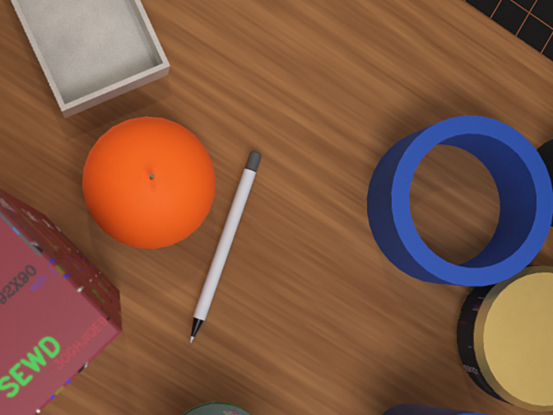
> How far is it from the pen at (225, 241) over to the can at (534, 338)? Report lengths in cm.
18.8 cm
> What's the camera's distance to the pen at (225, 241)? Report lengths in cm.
50.2 cm
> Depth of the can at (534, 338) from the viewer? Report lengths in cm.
50.3 cm
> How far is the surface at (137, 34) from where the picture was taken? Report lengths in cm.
50.3 cm
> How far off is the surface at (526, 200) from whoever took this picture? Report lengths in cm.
50.7 cm
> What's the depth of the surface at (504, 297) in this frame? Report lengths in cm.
50.1 cm
